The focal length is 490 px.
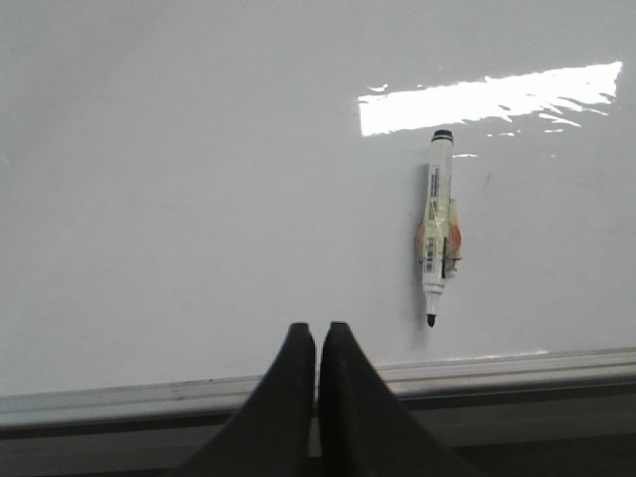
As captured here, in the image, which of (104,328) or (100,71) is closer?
(104,328)

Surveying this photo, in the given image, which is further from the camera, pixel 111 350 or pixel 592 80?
pixel 592 80

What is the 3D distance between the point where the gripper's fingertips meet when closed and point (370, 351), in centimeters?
21.8

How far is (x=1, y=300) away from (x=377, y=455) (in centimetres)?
36.3

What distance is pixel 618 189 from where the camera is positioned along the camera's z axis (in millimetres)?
354

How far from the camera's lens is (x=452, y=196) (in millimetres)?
358

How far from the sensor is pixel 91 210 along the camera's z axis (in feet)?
1.201

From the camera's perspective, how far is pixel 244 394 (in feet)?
1.032

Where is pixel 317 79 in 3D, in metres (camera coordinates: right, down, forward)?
(-0.001, -0.111, 0.394)

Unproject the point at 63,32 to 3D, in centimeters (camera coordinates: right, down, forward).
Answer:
(-21.8, -15.9, 42.2)

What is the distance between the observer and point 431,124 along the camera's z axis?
0.377 metres

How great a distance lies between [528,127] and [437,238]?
0.125m

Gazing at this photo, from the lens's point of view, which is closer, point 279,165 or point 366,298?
point 366,298

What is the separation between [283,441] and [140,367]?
11.43 inches

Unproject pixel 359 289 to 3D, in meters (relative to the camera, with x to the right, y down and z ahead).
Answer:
(0.028, 0.049, 0.338)

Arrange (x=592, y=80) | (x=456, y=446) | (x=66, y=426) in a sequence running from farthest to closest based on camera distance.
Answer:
(x=592, y=80) → (x=456, y=446) → (x=66, y=426)

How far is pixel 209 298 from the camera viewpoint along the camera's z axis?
0.340 m

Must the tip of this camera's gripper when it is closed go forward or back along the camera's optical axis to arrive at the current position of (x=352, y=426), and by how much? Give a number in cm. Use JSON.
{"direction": "back", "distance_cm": 4.3}

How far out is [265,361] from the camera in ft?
1.065

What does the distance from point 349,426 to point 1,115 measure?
430 mm

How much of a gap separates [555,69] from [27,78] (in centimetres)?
42.7

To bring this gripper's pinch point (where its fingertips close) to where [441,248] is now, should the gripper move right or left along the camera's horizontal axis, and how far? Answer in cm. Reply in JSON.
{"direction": "right", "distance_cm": 8.1}

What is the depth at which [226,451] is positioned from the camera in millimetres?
65

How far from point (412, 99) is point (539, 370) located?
0.698 feet

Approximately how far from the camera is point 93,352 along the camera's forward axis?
33.2cm

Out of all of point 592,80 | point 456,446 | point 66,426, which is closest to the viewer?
point 66,426

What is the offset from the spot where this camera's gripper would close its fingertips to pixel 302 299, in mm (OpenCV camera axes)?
(-11, 23, 221)
